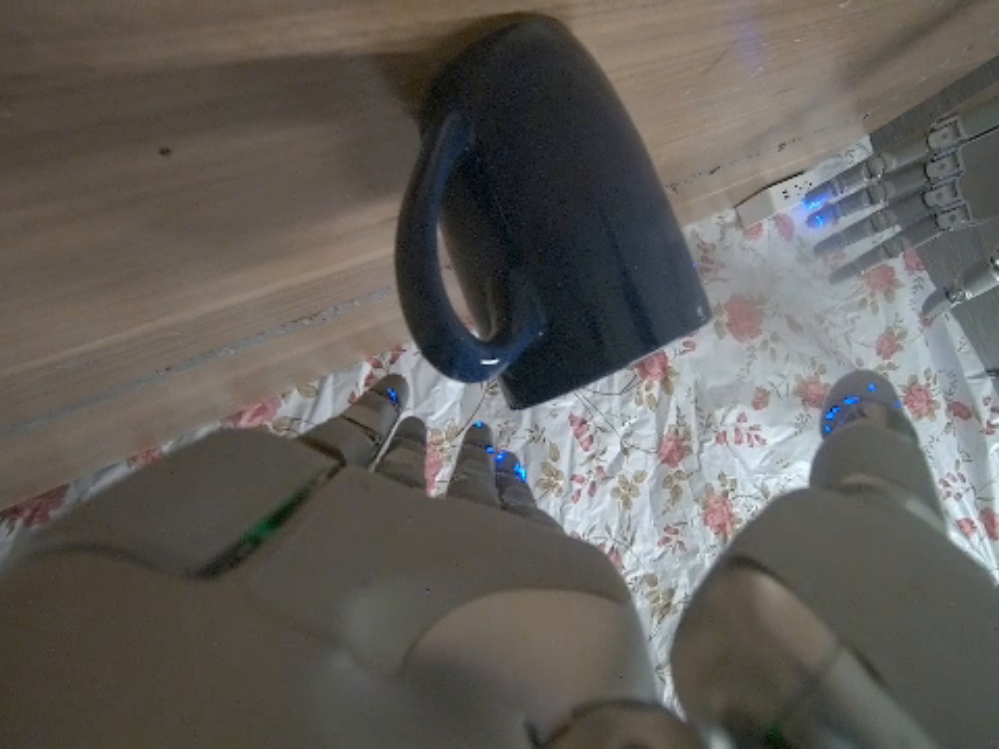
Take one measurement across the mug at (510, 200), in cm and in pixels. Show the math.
Physical size ~ 10.1 cm
Opposite edges: (449, 62), (591, 381)
Size in the image = sqrt((591 - 449)**2 + (381 - 62)**2) = 349 px
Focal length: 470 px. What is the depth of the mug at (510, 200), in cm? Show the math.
Depth = focal length * physical size / size in the image = 470 * 10.1 / 349 = 13.6 cm
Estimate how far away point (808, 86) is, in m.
0.35
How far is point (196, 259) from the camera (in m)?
0.19
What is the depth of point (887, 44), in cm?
34.7
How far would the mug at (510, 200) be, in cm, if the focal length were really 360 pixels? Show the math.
Depth = focal length * physical size / size in the image = 360 * 10.1 / 349 = 10.4 cm
